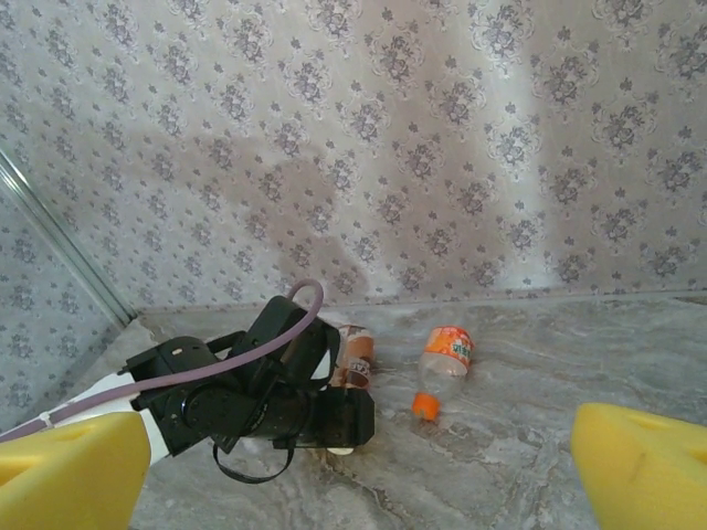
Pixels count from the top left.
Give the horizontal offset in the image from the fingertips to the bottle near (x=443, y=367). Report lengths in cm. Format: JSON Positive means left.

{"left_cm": -10.6}

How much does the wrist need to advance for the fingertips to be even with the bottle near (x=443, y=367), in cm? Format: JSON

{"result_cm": 34.5}

